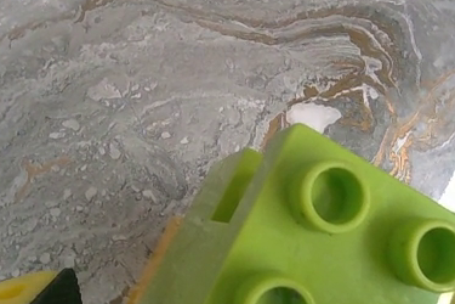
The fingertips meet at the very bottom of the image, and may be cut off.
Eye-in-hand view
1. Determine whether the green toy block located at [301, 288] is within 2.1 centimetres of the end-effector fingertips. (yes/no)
No.
